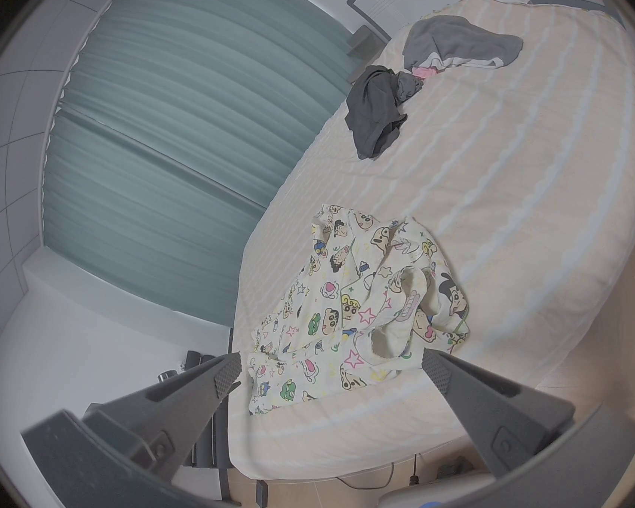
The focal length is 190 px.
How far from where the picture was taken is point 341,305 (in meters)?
0.325

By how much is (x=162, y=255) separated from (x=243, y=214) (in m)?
0.974

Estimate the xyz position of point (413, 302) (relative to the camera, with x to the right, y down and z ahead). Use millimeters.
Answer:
(114, 58, 212)

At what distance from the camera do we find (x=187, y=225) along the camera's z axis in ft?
5.250

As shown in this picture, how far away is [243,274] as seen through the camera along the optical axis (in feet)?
3.981

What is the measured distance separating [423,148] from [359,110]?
277mm

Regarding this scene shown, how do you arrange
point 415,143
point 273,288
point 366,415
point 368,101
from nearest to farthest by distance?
point 366,415 → point 415,143 → point 368,101 → point 273,288

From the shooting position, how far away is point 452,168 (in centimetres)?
26.2

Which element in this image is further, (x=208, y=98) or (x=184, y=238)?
(x=184, y=238)

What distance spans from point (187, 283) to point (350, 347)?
2.232 meters

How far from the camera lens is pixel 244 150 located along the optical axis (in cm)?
138.7

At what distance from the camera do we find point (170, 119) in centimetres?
110.2

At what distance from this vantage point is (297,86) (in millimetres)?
1211

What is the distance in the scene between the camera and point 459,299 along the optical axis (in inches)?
6.86

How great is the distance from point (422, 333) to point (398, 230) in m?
0.172

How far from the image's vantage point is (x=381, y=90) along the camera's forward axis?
16.57 inches

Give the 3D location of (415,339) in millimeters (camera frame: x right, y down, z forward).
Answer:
(101, 89, 177)

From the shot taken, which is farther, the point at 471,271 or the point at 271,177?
the point at 271,177

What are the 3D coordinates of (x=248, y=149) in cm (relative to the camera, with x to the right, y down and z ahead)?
(-55.0, -82.7, 138.9)

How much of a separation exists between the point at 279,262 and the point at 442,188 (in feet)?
1.961

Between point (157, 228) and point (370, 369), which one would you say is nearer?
point (370, 369)

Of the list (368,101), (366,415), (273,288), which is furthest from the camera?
(273,288)

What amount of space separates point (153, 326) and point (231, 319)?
0.972 metres
